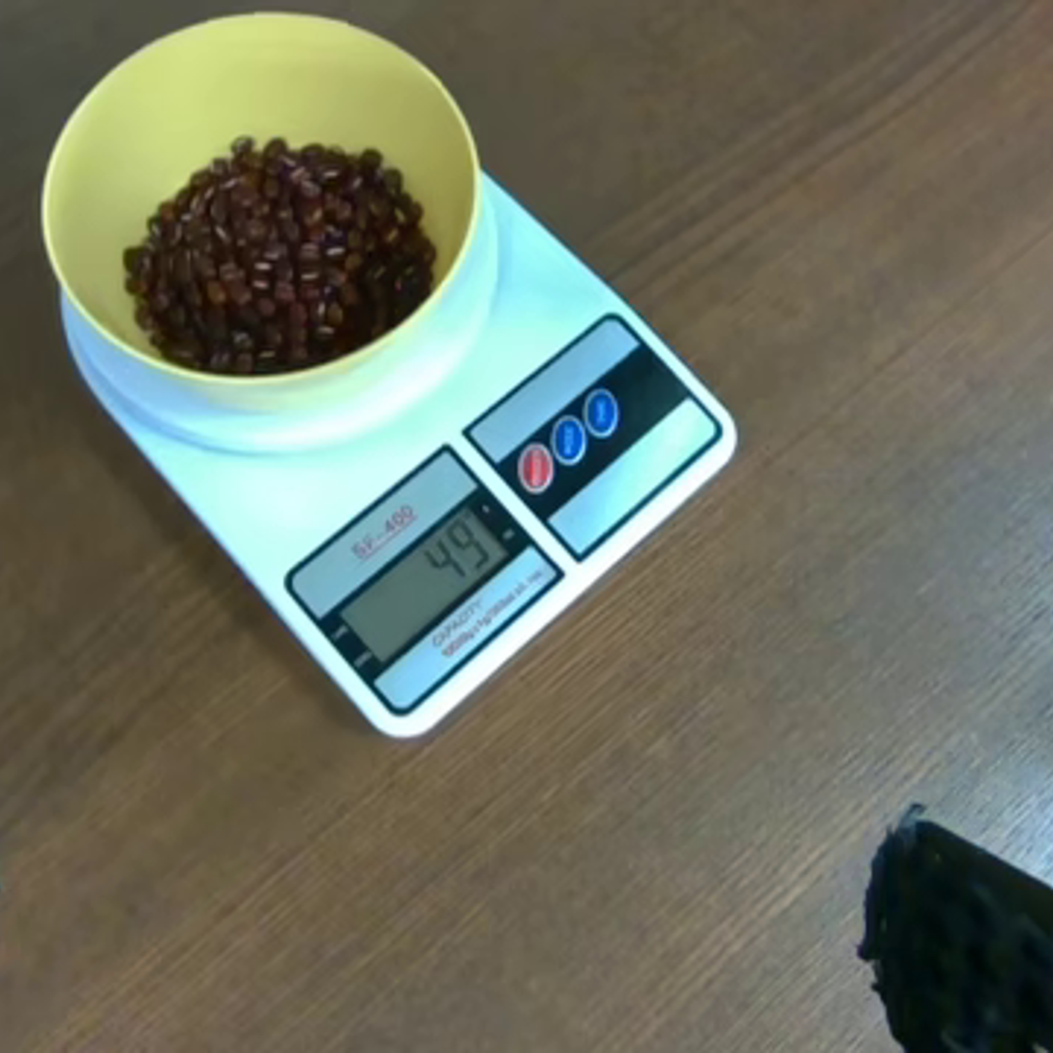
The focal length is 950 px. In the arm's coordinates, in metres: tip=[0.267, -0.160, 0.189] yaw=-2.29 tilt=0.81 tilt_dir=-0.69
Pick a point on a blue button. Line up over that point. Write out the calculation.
Blue button: at (595, 416)
Spot straight below the gripper: (453, 872)
Gap right in the image ≈ 0.046 m
Gap up in the image ≈ 0.139 m
Image right, in the arm's axes = (cos(yaw), sin(yaw)) = (cos(-2.29), sin(-2.29)) = (-0.659, -0.752)
Image up, in the arm's axes = (-sin(yaw), cos(yaw)) = (0.752, -0.659)
Move = gap right × image right + gap up × image up = 0.046 × (-0.659, -0.752) + 0.139 × (0.752, -0.659) = (0.074, -0.126) m
Goal = tip + move = (0.267, -0.160) + (0.074, -0.126) = (0.341, -0.286) m
Length of the move = √(0.074² + (-0.126)²) = 0.146 m
Lined up already (within 0.02 m)? 0.146 ≥ 0.02, so no
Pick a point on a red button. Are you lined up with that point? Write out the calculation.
Red button: at (536, 466)
Spot straight below the gripper: (453, 872)
Gap right in the image ≈ 0.026 m
Gap up in the image ≈ 0.122 m
Image right, in the arm's axes = (cos(yaw), sin(yaw)) = (cos(-2.29), sin(-2.29)) = (-0.659, -0.752)
Image up, in the arm's axes = (-sin(yaw), cos(yaw)) = (0.752, -0.659)
Move = gap right × image right + gap up × image up = 0.026 × (-0.659, -0.752) + 0.122 × (0.752, -0.659) = (0.075, -0.100) m
Goal = tip + move = (0.267, -0.160) + (0.075, -0.100) = (0.342, -0.260) m
Length of the move = √(0.075² + (-0.100)²) = 0.125 m
Lined up (within 0.02 m)? 0.125 ≥ 0.02, so no
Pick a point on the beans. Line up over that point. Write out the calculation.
Beans: at (276, 255)
Spot straight below the gripper: (453, 872)
Gap right in the image ≈ -0.054 m
Gap up in the image ≈ 0.176 m
Image right, in the arm's axes = (cos(yaw), sin(yaw)) = (cos(-2.29), sin(-2.29)) = (-0.659, -0.752)
Image up, in the arm's axes = (-sin(yaw), cos(yaw)) = (0.752, -0.659)
Move = gap right × image right + gap up × image up = -0.054 × (-0.659, -0.752) + 0.176 × (0.752, -0.659) = (0.168, -0.075) m
Goal = tip + move = (0.267, -0.160) + (0.168, -0.075) = (0.435, -0.235) m
Length of the move = √(0.168² + (-0.075)²) = 0.184 m
Lined up already (within 0.02 m)? 0.184 ≥ 0.02, so no
